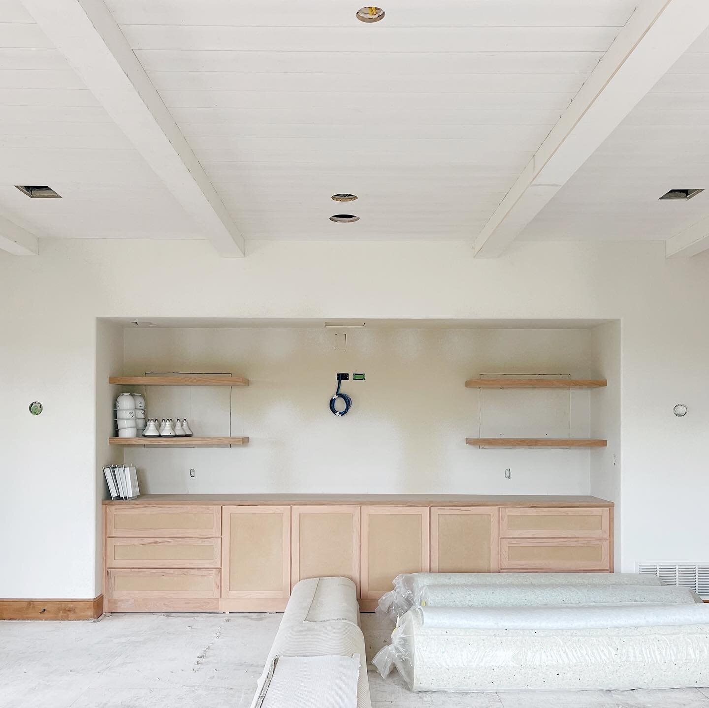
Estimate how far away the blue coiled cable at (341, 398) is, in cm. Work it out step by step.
Edges: (348, 374), (336, 416)
Actual span ≈ 35.1 cm
Span in pixels = √((348 − 336)² + (416 − 374)²) = 44 px
Focal length ≈ 730 px
Distance from the camera = focal length × actual span ÷ span in pixels = 730 × 35.1 ÷ 44 = 582.3 cm
